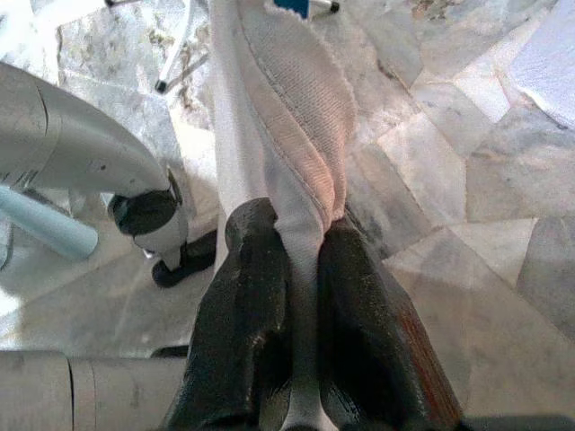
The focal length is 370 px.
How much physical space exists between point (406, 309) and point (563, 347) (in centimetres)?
83.1

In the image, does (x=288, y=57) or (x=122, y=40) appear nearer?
(x=288, y=57)

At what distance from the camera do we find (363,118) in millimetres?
949

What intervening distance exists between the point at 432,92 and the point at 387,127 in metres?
0.17

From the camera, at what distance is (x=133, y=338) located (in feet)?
2.51

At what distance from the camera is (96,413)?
23.2cm

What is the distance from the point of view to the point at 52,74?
3.888 feet

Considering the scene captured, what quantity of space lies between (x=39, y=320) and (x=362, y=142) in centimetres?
86.9

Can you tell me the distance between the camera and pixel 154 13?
1264 millimetres

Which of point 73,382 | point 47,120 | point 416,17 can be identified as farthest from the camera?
point 416,17

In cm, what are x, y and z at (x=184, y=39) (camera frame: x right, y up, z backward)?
(-33.1, 56.1, -117.7)

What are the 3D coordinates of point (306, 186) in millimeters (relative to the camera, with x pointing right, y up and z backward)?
(4, 5, -70)

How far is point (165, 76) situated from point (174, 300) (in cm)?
69.1

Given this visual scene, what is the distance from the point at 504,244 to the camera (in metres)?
0.77

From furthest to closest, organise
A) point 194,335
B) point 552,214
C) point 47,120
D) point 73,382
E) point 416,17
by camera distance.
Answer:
1. point 416,17
2. point 552,214
3. point 47,120
4. point 73,382
5. point 194,335

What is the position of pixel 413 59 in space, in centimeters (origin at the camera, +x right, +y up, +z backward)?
(35.7, 42.7, -101.5)

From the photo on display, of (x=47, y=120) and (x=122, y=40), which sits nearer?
(x=47, y=120)

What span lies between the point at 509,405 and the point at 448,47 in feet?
2.95

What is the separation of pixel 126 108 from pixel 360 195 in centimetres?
72.8

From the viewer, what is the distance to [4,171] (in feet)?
1.00

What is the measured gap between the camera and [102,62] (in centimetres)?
117.6

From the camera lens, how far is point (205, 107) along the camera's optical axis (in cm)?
101.8

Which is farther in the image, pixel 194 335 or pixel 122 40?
pixel 122 40
